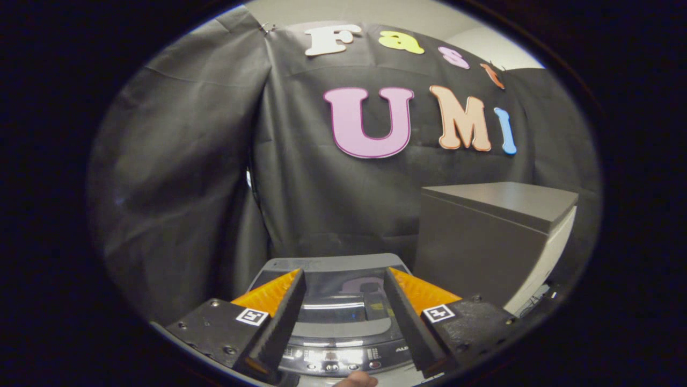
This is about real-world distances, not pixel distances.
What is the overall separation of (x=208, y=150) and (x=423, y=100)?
0.67 metres

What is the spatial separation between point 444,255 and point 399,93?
57.0 cm

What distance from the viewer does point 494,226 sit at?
0.526ft

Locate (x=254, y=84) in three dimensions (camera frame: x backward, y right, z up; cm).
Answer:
(-38.2, -30.1, 43.1)

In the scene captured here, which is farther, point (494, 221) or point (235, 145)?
point (235, 145)

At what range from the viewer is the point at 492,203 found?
17.3 cm

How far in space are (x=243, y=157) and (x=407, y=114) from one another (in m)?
0.54

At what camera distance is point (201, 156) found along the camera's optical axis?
0.850ft

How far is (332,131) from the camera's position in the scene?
0.54 m

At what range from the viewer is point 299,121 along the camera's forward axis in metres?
0.53

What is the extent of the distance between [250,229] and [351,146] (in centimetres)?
43.1

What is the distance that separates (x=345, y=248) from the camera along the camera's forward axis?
2.060ft

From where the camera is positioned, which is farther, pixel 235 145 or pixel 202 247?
pixel 235 145

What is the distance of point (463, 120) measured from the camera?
1.644ft

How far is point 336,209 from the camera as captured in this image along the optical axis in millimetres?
598

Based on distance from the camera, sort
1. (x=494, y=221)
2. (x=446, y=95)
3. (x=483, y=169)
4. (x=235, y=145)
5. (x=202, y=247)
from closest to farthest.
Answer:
(x=494, y=221)
(x=202, y=247)
(x=235, y=145)
(x=446, y=95)
(x=483, y=169)

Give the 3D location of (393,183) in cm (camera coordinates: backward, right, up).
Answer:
(-58.0, 15.5, 6.6)

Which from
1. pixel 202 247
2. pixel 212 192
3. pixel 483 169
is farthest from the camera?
pixel 483 169

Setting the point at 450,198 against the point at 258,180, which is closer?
the point at 450,198

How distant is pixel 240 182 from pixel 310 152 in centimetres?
25.3

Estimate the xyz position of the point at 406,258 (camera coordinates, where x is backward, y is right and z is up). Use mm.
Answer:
(-635, 231, -261)

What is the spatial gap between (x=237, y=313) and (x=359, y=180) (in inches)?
21.55

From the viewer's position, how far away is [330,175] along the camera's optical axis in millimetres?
574
